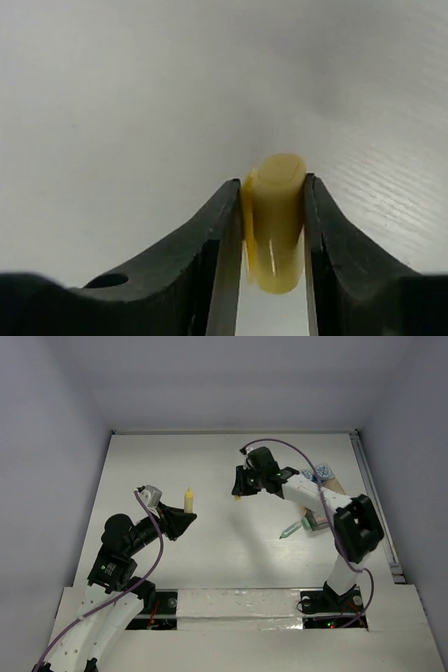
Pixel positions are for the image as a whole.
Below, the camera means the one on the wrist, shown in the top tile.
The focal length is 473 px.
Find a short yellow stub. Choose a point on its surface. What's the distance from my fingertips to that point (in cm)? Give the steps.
Where the fingertips would meet: pixel (274, 187), depth ≈ 14.9 cm
Short yellow stub: pixel (275, 217), depth ≈ 10.9 cm
Ahead = object depth − fingertip depth = 10.9 − 14.9 = -4.0 cm
Right of the fingertips ≈ 0.1 cm
Down from the fingertips ≈ 0.2 cm
Total distance = √(ahead² + right² + down²) = √((-4.0)² + 0.1² + 0.2²) = 4.0 cm
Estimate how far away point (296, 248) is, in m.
0.090
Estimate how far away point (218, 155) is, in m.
0.230
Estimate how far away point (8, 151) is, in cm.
26.9
